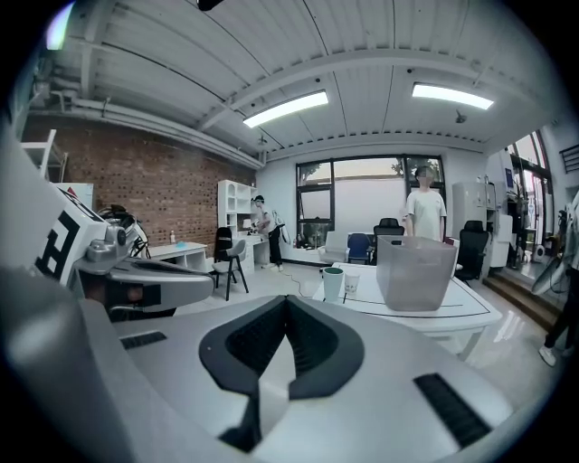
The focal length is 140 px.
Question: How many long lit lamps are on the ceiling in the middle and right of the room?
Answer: There are two long lit lamps there.

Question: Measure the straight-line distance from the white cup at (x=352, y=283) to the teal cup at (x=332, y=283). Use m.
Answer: 0.11

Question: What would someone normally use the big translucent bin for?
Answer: It is normally used for holding or storing things.

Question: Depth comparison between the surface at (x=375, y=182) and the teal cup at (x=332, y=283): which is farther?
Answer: surface at (x=375, y=182)

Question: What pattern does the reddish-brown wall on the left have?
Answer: Rows of bricks

